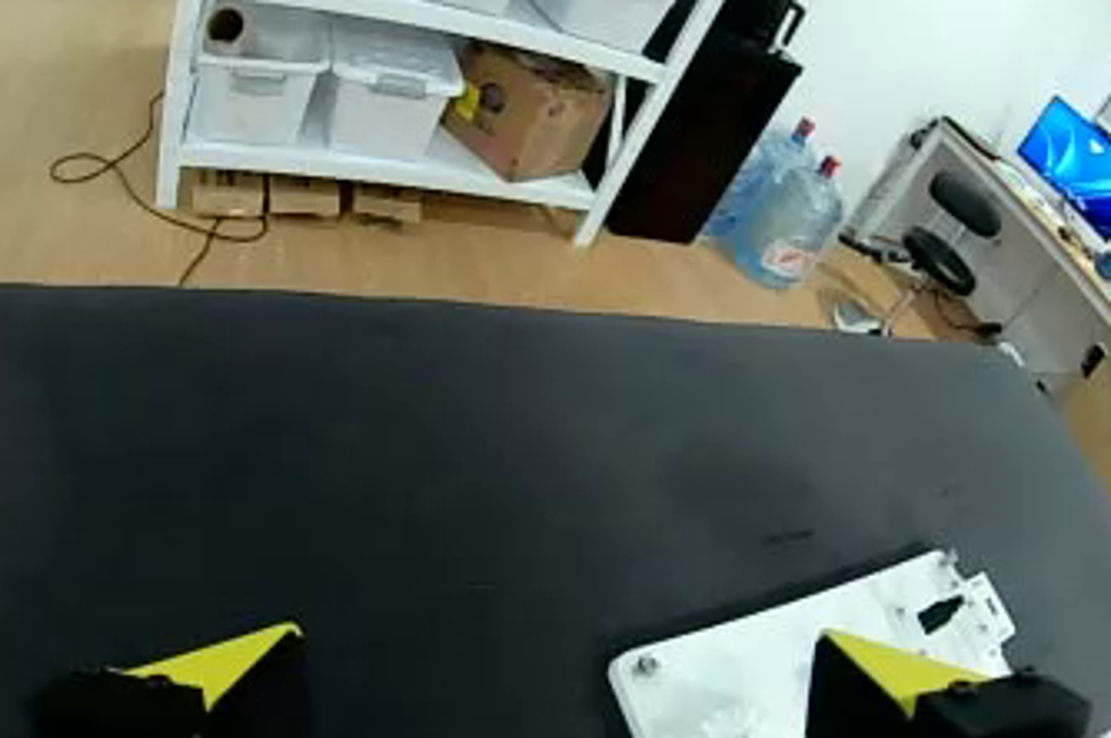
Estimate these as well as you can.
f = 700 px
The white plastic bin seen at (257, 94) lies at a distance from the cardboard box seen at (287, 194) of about 25.3 cm.
